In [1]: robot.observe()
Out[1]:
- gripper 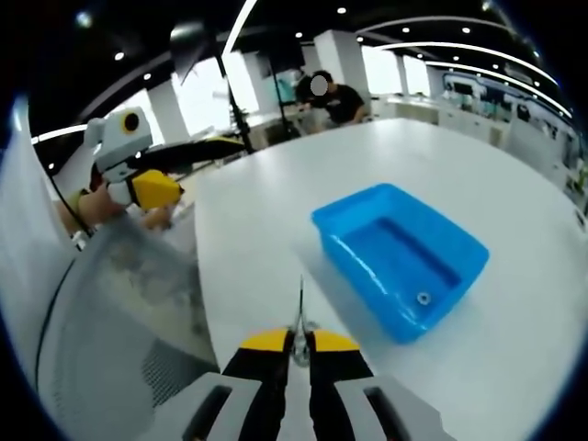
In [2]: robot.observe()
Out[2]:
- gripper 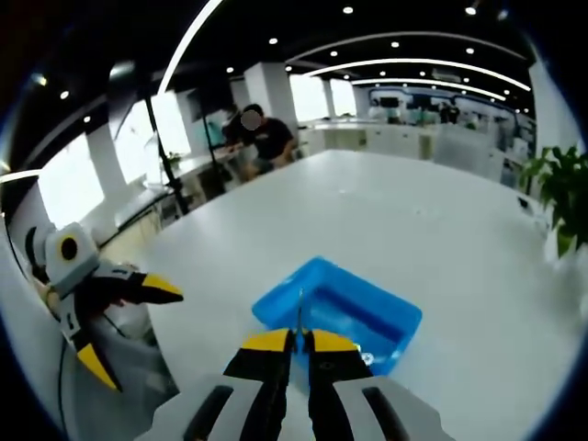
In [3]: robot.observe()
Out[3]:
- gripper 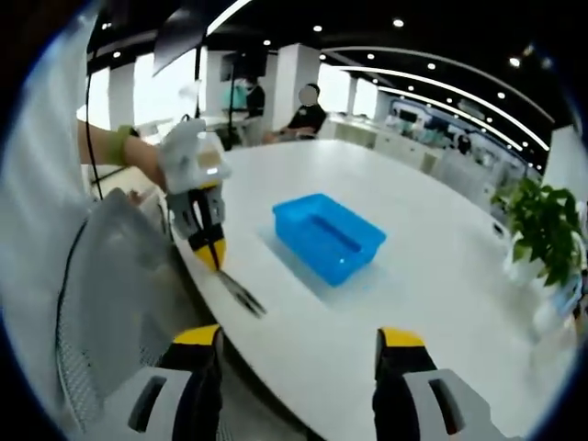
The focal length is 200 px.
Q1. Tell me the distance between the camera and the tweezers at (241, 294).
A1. approximately 25.5 centimeters

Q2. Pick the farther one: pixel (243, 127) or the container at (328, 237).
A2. pixel (243, 127)

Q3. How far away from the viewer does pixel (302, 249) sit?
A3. approximately 30.7 centimeters

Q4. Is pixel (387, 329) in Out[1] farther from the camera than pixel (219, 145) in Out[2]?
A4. no

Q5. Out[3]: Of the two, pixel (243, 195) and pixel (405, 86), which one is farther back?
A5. pixel (405, 86)

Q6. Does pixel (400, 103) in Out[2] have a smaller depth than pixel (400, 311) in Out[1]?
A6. no

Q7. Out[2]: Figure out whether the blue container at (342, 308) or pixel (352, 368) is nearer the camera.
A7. pixel (352, 368)

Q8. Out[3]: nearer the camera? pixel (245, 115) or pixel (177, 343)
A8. pixel (177, 343)

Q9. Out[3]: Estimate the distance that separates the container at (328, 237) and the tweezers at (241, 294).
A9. approximately 19.3 centimeters

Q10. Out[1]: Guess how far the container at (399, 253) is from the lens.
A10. approximately 21.0 centimeters

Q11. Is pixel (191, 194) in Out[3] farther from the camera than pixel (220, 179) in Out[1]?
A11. no

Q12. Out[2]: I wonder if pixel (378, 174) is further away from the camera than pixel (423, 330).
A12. yes

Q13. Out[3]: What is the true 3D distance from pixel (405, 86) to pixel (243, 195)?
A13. approximately 653.1 centimeters

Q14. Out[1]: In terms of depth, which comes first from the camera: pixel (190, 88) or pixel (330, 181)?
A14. pixel (330, 181)

